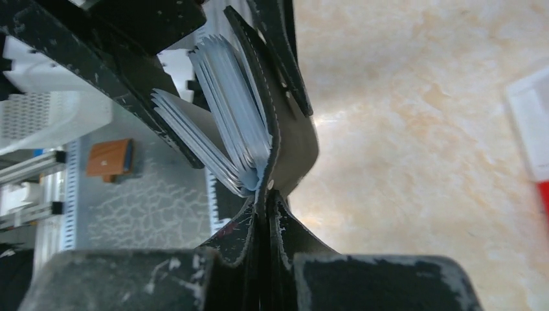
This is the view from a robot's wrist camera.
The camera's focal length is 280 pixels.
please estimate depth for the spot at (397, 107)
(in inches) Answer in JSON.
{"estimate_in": 16.3}

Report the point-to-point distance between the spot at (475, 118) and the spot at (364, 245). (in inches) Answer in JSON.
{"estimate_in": 9.0}

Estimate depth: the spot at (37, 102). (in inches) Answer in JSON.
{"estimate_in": 26.9}

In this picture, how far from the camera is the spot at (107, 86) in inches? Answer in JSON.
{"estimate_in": 4.9}

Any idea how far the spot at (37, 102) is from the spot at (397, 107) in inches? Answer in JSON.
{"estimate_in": 32.1}

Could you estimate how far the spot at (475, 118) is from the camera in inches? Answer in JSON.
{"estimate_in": 14.7}

